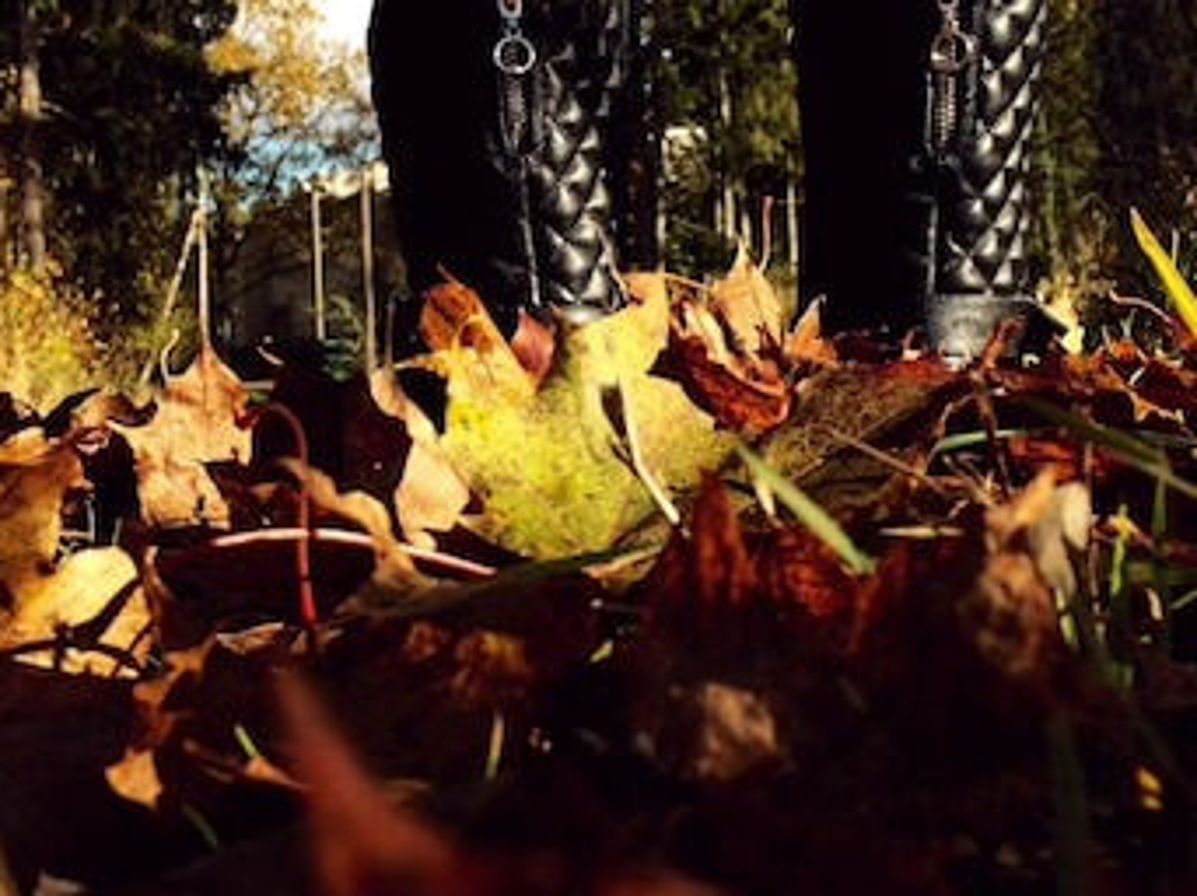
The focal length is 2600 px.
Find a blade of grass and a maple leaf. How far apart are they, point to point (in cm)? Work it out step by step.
Blade of grass: at (1191, 309), depth: about 72.3 cm
Maple leaf: at (572, 432), depth: about 82.2 cm
Gap across the image: about 17.3 cm
Depth gap = 82.2 - 72.3 = 9.9 cm
Straight-line distance = sqrt(gap across the image^2 + depth gap^2) = sqrt(17.3^2 + 9.9^2) = 19.9 cm
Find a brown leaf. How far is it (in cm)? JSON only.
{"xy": [743, 645], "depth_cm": 59.2}
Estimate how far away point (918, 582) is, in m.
0.583
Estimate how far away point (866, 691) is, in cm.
58.2
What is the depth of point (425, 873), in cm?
37.2
